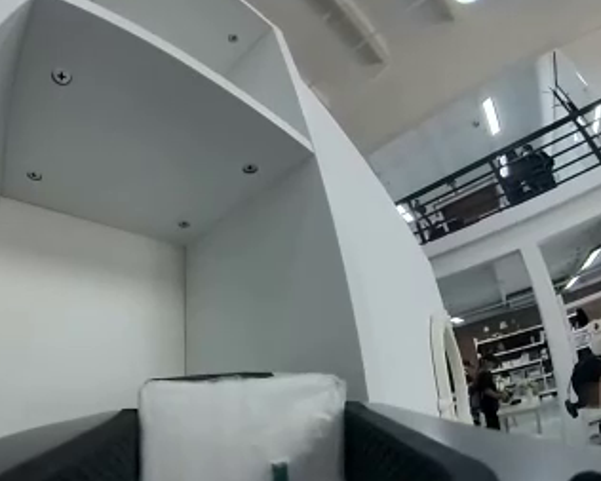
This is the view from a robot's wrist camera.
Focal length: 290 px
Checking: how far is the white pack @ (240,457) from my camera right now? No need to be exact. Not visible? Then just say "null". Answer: The white pack @ (240,457) lies at roughly 7 cm from the camera.
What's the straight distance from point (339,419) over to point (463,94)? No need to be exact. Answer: Measured in 3D, the distance from point (339,419) to point (463,94) is 542 cm.
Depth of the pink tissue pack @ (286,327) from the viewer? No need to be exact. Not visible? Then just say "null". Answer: null
